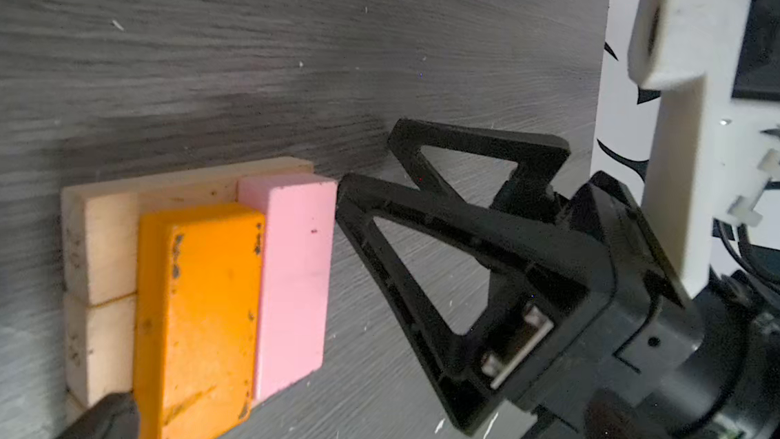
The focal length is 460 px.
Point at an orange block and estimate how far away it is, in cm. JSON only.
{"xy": [198, 253], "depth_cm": 11.3}
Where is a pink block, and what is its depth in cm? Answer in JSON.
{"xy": [294, 199], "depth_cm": 13.6}
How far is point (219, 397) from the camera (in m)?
0.124
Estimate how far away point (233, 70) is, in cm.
14.8
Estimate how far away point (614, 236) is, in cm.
14.0
